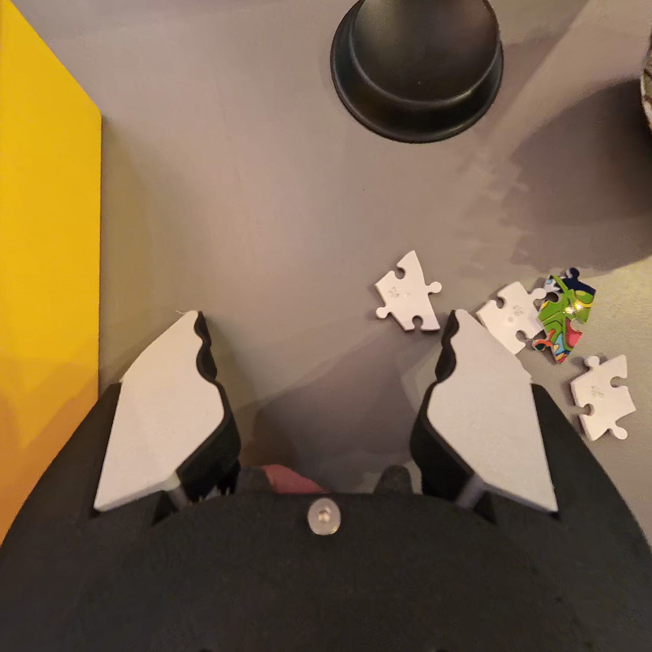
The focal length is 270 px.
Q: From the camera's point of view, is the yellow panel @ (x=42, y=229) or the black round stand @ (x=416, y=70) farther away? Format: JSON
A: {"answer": "black round stand"}
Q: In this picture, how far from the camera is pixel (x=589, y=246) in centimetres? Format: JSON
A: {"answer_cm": 13.9}
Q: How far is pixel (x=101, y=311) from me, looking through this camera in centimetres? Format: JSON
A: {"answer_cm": 13.8}
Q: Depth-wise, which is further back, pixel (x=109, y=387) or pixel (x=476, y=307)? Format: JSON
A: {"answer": "pixel (x=476, y=307)"}
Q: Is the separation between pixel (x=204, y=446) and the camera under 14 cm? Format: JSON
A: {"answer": true}
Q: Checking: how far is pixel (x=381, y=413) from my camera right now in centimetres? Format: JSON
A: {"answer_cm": 13.3}
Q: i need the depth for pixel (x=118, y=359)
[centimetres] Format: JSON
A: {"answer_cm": 13.6}
